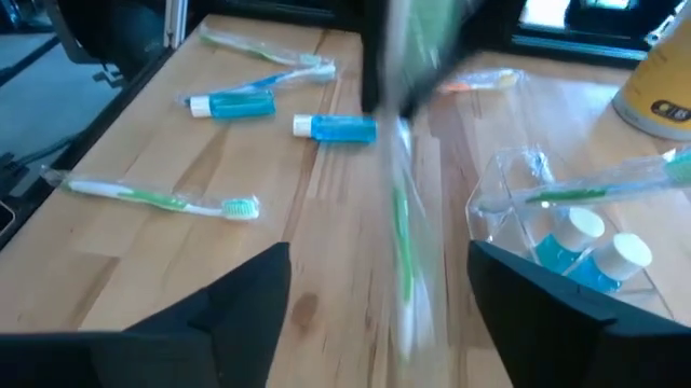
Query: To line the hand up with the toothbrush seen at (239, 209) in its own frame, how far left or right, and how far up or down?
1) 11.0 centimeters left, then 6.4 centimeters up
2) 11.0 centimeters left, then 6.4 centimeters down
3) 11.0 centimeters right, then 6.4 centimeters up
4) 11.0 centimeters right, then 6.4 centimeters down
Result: 2) 11.0 centimeters left, then 6.4 centimeters down
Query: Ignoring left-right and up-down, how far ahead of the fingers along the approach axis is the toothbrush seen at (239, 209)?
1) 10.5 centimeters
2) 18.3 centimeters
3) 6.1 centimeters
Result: 2) 18.3 centimeters
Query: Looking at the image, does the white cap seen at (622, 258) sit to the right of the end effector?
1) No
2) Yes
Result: 2) Yes
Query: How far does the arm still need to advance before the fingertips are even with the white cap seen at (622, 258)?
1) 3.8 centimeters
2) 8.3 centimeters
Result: 2) 8.3 centimeters
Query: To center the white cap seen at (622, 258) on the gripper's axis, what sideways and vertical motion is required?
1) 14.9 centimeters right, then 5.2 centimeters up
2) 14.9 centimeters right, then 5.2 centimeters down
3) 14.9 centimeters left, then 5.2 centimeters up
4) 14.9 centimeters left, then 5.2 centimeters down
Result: 2) 14.9 centimeters right, then 5.2 centimeters down
